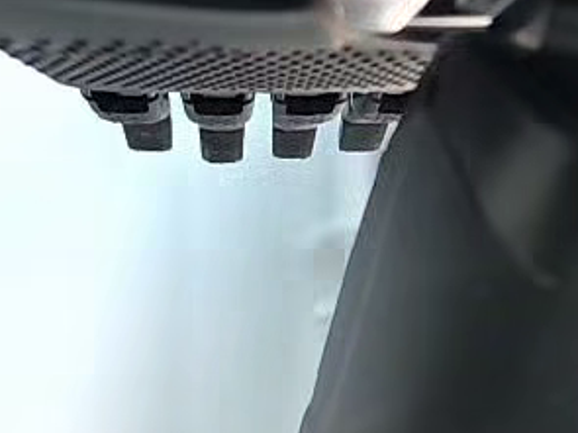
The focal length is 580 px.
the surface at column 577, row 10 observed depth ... 5cm
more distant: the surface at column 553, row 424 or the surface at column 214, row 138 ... the surface at column 214, row 138
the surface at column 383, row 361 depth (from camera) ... 5cm
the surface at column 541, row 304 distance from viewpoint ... 4cm
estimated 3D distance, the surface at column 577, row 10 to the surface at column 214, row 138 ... 11cm
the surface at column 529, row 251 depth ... 4cm
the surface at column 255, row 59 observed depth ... 6cm
